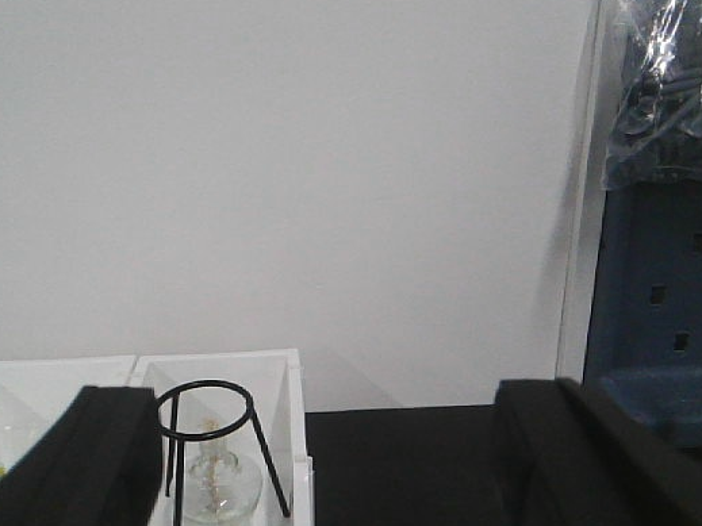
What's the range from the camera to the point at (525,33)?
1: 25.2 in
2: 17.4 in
1: 25.2 in
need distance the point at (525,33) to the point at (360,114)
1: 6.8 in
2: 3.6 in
1: 6.8 in
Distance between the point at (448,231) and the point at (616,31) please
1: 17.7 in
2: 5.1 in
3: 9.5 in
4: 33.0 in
3: 9.5 in
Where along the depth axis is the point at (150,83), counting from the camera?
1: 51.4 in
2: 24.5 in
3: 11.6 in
2: 24.5 in
